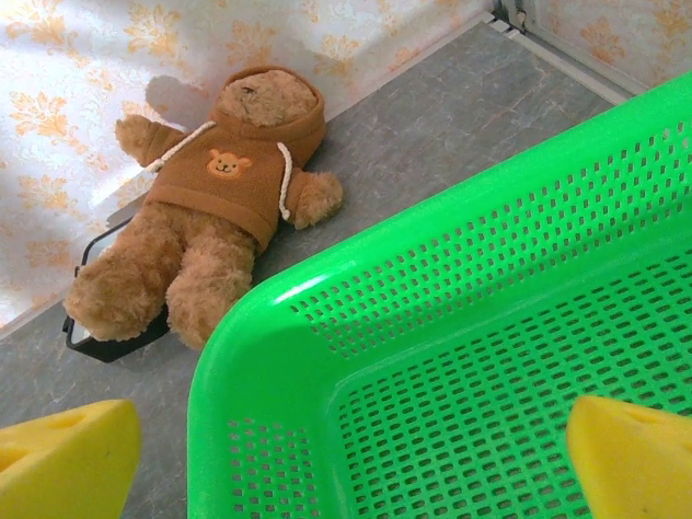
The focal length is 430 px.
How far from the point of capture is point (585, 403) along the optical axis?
0.285ft

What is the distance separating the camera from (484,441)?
25.4cm

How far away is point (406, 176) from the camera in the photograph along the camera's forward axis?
0.392 metres

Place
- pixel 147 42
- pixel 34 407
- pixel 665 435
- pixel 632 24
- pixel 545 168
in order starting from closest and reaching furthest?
pixel 665 435, pixel 545 168, pixel 632 24, pixel 147 42, pixel 34 407

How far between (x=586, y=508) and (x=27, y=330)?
2.014 ft

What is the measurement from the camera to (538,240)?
10.04 inches

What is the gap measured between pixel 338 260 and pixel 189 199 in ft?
0.599

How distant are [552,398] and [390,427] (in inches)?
3.98

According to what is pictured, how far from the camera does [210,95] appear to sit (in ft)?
1.535

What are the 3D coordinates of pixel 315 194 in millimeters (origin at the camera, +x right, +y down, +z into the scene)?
(-27, -58, 384)

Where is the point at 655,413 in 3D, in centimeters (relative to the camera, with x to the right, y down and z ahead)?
(5.9, 2.9, 8.0)

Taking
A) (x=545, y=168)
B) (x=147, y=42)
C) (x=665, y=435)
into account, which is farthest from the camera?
(x=147, y=42)

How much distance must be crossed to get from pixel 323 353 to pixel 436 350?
0.253 feet

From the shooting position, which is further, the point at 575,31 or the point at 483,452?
the point at 575,31

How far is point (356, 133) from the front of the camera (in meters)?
0.456

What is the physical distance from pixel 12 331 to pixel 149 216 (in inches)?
13.57

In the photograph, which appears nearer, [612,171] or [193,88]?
[612,171]

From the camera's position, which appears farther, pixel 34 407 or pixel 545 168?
pixel 34 407

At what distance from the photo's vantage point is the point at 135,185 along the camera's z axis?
0.511 metres

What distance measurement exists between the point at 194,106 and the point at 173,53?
0.191 feet

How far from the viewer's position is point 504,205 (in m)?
0.233

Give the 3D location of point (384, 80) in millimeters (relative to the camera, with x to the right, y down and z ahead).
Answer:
(45, -204, 485)

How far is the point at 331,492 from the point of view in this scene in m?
0.269
